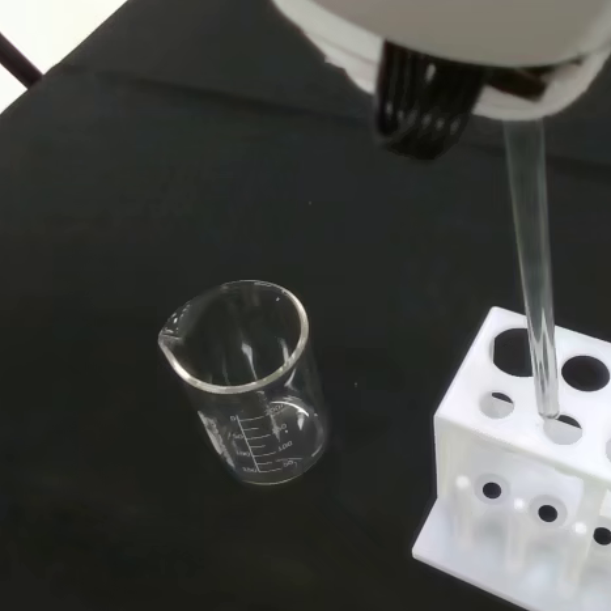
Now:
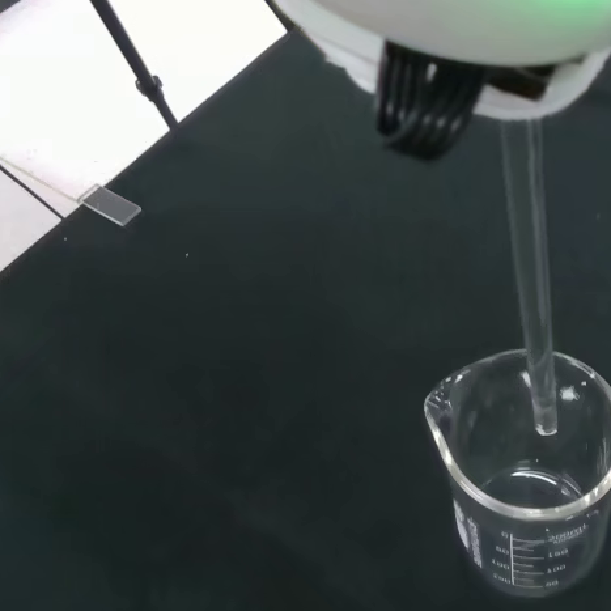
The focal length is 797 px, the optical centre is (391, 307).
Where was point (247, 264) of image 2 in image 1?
[11, 284]
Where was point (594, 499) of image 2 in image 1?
[285, 368]
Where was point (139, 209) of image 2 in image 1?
out of view
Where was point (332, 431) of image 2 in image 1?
[104, 400]
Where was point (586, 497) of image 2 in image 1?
[281, 369]
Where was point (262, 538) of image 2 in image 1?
[50, 494]
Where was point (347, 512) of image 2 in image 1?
[123, 458]
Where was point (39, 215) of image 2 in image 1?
out of view
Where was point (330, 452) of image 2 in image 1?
[103, 416]
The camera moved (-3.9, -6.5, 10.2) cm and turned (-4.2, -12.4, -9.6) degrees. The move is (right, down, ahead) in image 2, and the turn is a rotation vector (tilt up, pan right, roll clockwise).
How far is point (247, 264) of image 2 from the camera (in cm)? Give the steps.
Same point in image 1: (11, 284)
Lens distortion: small
Corrected for the turn = (11, 284) rotated by (4.2, 12.4, 9.6) degrees = (216, 184)
Shift in y = 184 − 264 = -80 px
Pixels from centre = 184 − 307 = -123 px
Depth = (focal length × move down − pixels from centre × move ahead) / shift = (797 × (-6.5) − (-123) × 10.2) / (-80) = (-5180.5 − (-1254.6)) / (-80) = -3925.9 / (-80) = 49.1 cm
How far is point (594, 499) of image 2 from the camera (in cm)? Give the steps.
Same point in image 1: (285, 368)
Lens distortion: small
Corrected for the turn = (285, 368) rotated by (4.2, 12.4, 9.6) degrees = (454, 305)
Shift in y = 305 − 499 = -194 px
Pixels from centre = 305 − 307 = -2 px
Depth = (focal length × move down − pixels from centre × move ahead) / shift = (797 × (-6.5) − (-2) × 10.2) / (-194) = (-5180.5 − (-20.4)) / (-194) = -5160.1 / (-194) = 26.6 cm
